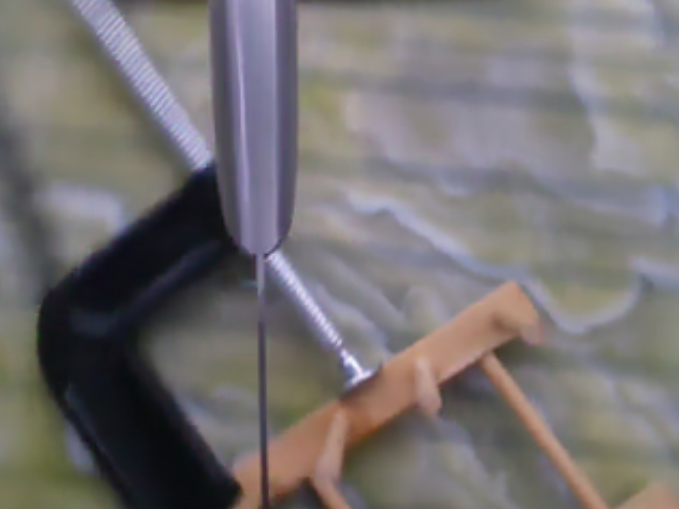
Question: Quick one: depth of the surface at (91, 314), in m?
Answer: 0.450

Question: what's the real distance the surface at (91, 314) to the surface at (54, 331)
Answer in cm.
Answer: 1.9

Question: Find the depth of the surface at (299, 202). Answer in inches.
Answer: 18.2

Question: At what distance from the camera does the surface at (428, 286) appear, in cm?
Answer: 46.0

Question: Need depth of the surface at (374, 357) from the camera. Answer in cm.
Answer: 46.0

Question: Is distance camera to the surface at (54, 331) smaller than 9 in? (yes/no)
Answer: No

